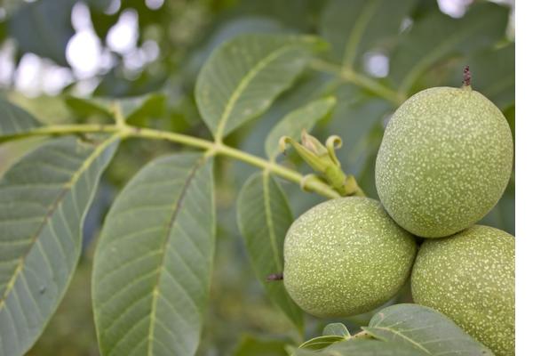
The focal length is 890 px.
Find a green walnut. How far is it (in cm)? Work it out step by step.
Pixel: (443, 161)
Opposite edges: (409, 230), (477, 92)
Size in pixels = √((477 − 409)² + (230 − 92)²) = 154 px
Actual size ≈ 4.7 cm
Distance = focal length × actual size / size in pixels = 890 × 4.7 / 154 = 27.2 cm
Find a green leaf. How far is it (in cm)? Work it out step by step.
Pixel: (267, 236)
Opposite edges: (253, 175), (301, 332)
Size in pixels = √((301 − 253)² + (332 − 175)²) = 164 px
Actual size ≈ 6.2 cm
Distance = focal length × actual size / size in pixels = 890 × 6.2 / 164 = 33.6 cm
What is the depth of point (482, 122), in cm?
26.9
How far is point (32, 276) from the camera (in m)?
0.32
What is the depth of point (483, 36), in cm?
43.6
